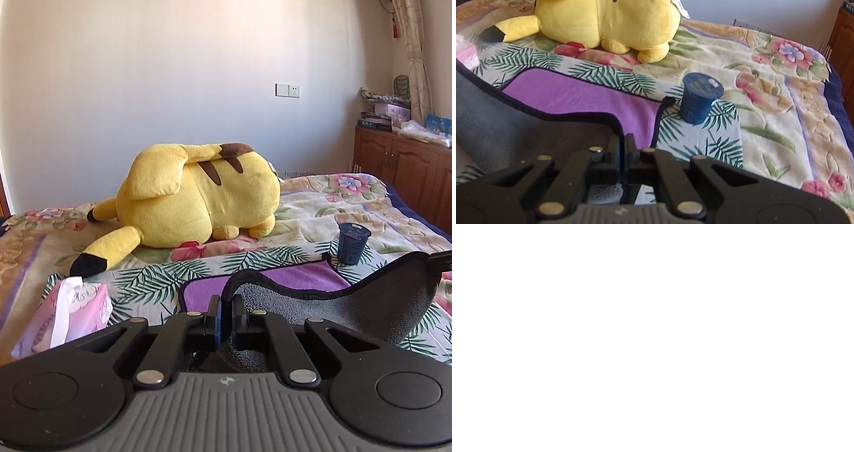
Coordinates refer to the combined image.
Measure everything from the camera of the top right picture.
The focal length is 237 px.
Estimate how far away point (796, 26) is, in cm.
123.1
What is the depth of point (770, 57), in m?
0.644
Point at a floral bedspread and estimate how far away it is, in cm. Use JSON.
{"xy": [777, 97], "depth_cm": 48.9}
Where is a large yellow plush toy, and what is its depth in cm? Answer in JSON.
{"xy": [608, 15], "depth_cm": 54.5}
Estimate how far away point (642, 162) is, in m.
0.097
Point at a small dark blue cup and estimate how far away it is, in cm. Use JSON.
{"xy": [699, 102], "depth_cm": 34.7}
